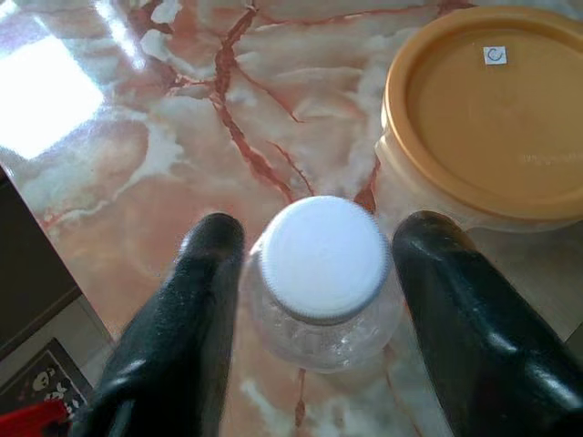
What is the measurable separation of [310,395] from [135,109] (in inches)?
9.01

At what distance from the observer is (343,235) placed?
0.086 m

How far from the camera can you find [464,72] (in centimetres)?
19.8

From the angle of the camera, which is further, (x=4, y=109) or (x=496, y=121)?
(x=4, y=109)

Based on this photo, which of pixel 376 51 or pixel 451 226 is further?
pixel 376 51

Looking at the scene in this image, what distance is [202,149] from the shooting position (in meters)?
0.255

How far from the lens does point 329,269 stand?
0.083 metres

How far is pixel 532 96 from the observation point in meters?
0.191

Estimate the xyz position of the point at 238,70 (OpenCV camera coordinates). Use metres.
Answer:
(-0.042, -0.111, 0.278)

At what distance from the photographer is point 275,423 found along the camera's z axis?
19.2cm

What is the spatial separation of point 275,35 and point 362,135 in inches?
4.40

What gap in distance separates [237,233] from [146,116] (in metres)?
0.204

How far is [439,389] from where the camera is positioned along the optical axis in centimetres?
8.4

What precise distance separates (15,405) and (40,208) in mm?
900

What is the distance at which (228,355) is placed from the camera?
91 millimetres

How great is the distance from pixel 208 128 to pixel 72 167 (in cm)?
10.0

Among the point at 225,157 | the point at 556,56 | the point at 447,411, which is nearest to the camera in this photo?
the point at 447,411

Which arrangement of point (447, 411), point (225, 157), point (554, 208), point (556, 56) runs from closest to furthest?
point (447, 411), point (554, 208), point (556, 56), point (225, 157)

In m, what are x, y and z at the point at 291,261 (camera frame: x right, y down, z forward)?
(-0.001, 0.010, 0.084)

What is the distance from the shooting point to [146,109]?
0.272 m

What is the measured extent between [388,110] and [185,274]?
14.4cm

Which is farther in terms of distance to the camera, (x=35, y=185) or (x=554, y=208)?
(x=35, y=185)

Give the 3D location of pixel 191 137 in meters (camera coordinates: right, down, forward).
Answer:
(-0.072, -0.056, 0.259)
